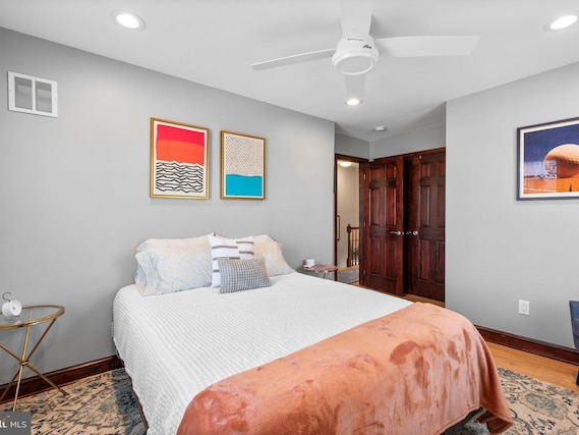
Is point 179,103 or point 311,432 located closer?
point 311,432

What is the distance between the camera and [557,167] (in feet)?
8.87

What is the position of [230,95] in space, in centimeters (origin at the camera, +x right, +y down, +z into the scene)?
(-63, -130, 314)

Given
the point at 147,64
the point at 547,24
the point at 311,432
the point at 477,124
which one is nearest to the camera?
the point at 311,432

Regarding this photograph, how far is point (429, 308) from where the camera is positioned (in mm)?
1881

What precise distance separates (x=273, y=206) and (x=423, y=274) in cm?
274

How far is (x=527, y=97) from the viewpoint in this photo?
2853 millimetres

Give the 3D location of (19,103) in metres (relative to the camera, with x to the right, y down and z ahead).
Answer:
(-1.94, -0.82, 2.10)

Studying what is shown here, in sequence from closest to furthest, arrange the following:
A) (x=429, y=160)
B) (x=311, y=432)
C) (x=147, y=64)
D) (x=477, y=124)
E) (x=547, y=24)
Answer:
(x=311, y=432) → (x=547, y=24) → (x=147, y=64) → (x=477, y=124) → (x=429, y=160)

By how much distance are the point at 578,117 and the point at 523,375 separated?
7.30 feet

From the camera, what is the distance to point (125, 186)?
251cm

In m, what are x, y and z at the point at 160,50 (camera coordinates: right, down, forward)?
(-1.03, -1.32, 2.34)

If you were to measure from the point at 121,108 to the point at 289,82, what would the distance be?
1.53 m

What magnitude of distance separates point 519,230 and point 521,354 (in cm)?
116

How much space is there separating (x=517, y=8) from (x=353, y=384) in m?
2.39

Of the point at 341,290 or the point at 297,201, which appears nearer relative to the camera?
the point at 341,290

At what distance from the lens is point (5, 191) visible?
6.72ft

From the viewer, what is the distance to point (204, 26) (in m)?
2.05

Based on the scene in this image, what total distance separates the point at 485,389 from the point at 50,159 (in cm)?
328

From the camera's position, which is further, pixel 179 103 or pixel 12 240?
pixel 179 103

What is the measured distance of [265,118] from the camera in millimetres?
3427

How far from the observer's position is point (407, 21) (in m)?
1.98

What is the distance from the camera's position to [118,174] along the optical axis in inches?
97.5
